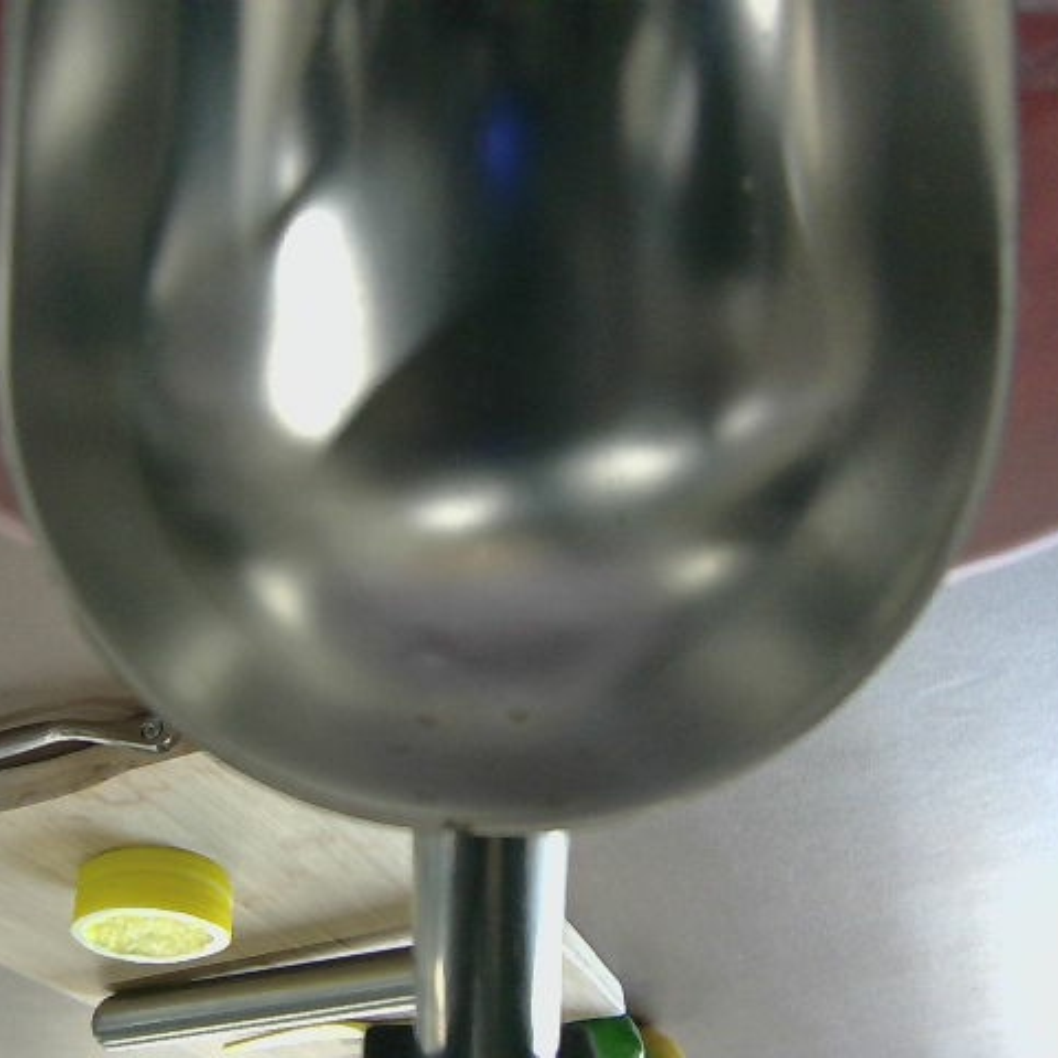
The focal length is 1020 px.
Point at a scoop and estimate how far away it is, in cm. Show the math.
Position in the image: (505, 380)
Edges: (16, 460), (986, 460)
Apparent span = 986 - 16 = 970 px
Physical span ≈ 8.9 cm
Depth = focal length · physical span / apparent span = 1020 · 8.9 / 970 = 9.4 cm
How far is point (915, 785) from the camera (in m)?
0.381
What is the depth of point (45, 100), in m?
0.092
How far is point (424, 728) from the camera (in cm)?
9.6
